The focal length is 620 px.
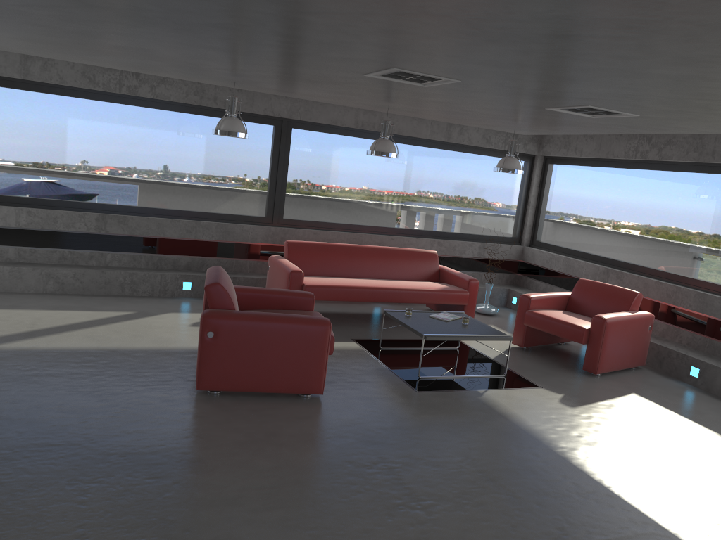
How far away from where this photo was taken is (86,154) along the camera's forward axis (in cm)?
776

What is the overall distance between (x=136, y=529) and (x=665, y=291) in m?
6.79

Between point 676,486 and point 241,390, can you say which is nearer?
point 676,486

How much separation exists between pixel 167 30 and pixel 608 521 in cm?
414

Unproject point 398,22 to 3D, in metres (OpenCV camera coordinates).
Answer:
(0.19, -1.23, 3.08)

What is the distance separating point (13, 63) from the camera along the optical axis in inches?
282

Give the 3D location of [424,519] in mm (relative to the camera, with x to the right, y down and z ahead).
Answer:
(361, 1415, 3541)

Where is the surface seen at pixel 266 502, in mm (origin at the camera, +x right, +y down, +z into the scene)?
(-530, 1311, 3517)

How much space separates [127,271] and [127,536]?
524 cm

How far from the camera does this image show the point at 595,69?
3667mm

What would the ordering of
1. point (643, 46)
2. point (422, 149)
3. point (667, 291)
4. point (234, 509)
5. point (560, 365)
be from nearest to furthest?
point (643, 46) → point (234, 509) → point (560, 365) → point (667, 291) → point (422, 149)

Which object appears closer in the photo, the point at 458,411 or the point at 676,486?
the point at 676,486

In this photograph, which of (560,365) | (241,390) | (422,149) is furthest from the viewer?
(422,149)

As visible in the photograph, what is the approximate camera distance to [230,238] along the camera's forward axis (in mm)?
8480

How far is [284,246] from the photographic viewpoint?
8.08m

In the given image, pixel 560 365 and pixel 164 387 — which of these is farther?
pixel 560 365

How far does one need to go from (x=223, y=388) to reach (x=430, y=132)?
5684 mm

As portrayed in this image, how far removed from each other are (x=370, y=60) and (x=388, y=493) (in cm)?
283

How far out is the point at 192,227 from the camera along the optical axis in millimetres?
8266

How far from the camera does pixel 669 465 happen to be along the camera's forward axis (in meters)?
4.67

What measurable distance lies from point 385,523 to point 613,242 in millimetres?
6583

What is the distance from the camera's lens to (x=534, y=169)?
33.4ft

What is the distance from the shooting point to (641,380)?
6806mm
